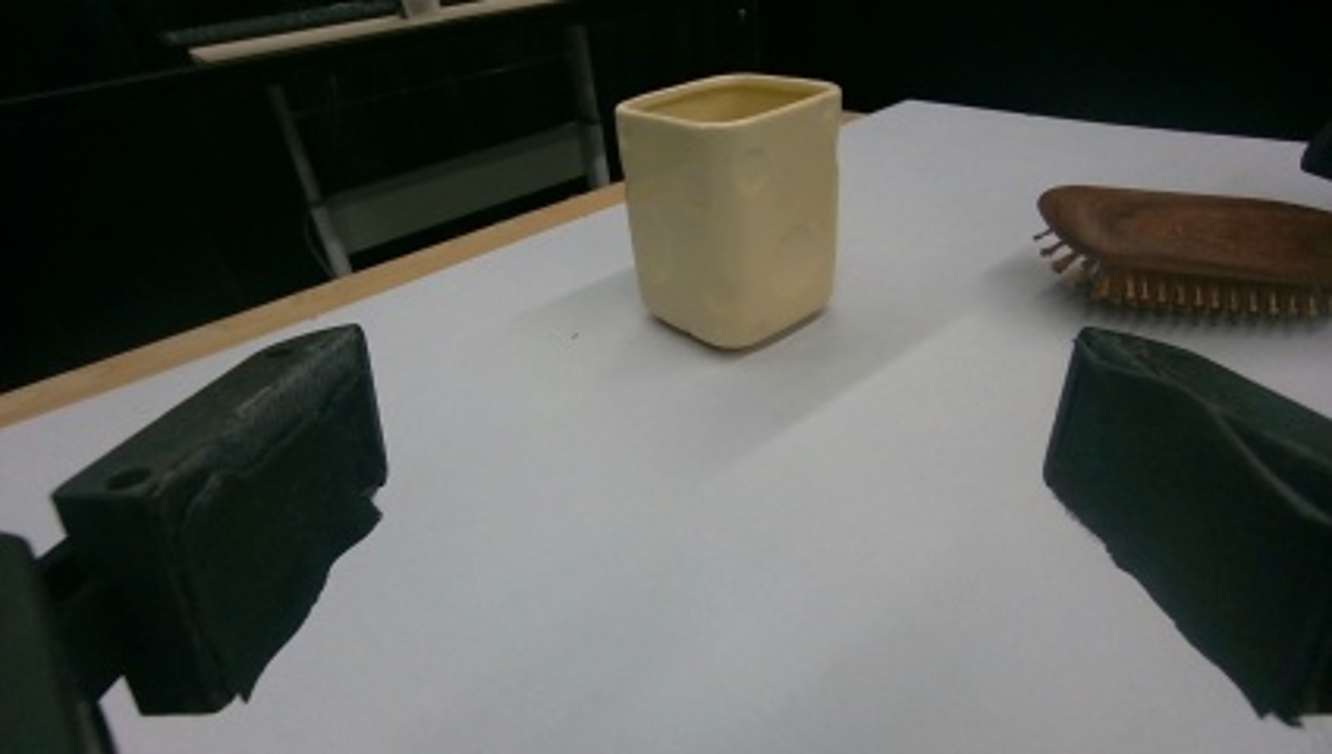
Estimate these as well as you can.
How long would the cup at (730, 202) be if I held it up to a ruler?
14.0 cm.
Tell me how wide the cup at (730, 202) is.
9.7 cm.
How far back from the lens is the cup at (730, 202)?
28.2 cm.
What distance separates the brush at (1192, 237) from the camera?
31.0 cm.
